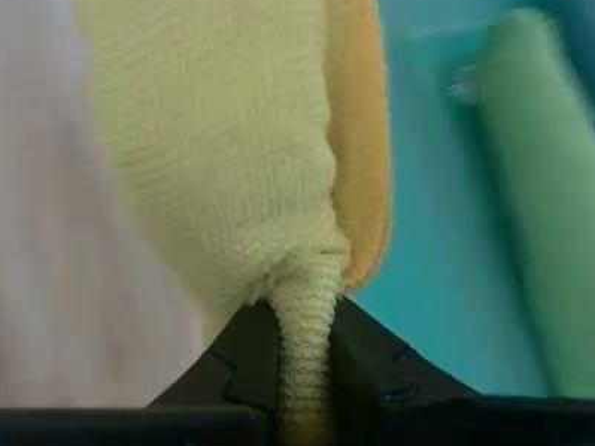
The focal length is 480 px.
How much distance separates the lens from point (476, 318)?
0.25 m

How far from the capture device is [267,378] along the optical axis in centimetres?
6.6

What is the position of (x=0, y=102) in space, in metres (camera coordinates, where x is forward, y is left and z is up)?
(0.185, 0.122, 0.050)

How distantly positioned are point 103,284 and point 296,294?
127mm

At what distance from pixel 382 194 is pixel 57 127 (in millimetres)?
150

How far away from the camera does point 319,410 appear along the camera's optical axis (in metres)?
0.08

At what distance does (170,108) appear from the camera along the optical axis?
95 millimetres

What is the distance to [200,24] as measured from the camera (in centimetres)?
9.6

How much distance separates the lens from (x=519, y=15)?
254 millimetres

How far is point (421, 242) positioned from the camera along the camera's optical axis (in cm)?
25.0

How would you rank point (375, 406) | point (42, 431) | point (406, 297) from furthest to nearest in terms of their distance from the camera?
point (406, 297), point (375, 406), point (42, 431)

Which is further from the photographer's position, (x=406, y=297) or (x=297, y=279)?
(x=406, y=297)

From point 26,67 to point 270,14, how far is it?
148 mm

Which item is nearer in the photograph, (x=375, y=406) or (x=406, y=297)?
(x=375, y=406)

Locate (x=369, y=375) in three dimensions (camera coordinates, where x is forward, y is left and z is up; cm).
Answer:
(7.0, -1.0, -2.1)

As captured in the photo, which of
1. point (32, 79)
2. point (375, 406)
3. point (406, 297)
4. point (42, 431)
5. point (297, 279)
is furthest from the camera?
point (406, 297)

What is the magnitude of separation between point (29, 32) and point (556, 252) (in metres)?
0.26

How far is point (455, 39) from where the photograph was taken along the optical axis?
0.932 ft

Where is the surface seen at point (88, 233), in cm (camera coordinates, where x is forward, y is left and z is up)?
(18.9, 8.6, -0.4)

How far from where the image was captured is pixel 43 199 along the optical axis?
0.607 feet

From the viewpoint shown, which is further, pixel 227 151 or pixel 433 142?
pixel 433 142

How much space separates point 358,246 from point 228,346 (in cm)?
4.2

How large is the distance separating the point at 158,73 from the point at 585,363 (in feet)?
0.81
